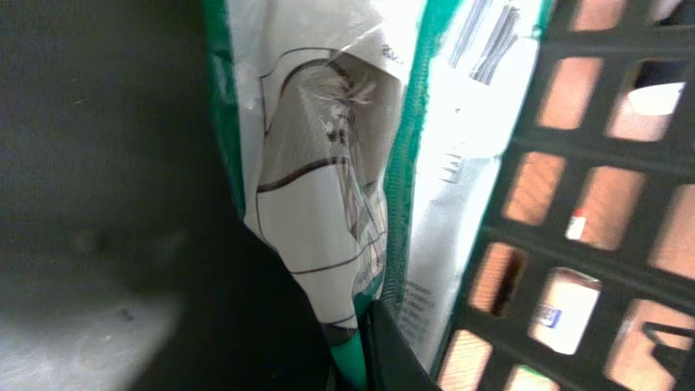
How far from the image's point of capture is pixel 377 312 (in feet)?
0.277

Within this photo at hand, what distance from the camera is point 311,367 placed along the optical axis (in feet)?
0.202

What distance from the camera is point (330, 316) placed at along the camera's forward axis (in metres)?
0.073
